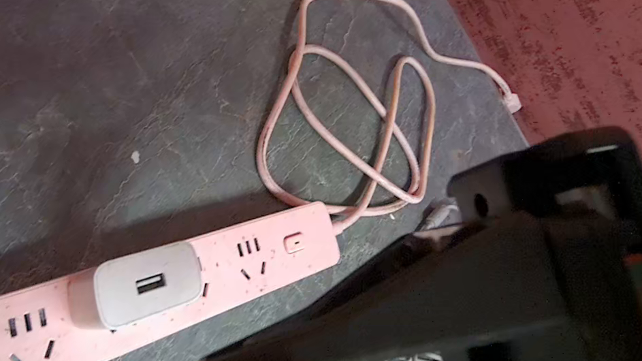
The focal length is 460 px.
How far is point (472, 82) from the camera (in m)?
0.558
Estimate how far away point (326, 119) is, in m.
0.404
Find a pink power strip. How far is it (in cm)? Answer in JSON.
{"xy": [21, 345], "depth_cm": 21.4}
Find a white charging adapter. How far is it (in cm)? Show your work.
Location: (148, 283)
Opposite edges: (124, 257), (145, 316)
Size in pixels = √((145 − 124)² + (316 − 257)²) = 63 px
Actual size ≈ 2.5 cm
Distance from the camera = focal length × actual size ÷ size in pixels = 460 × 2.5 ÷ 63 = 18.3 cm
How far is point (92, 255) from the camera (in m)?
0.268
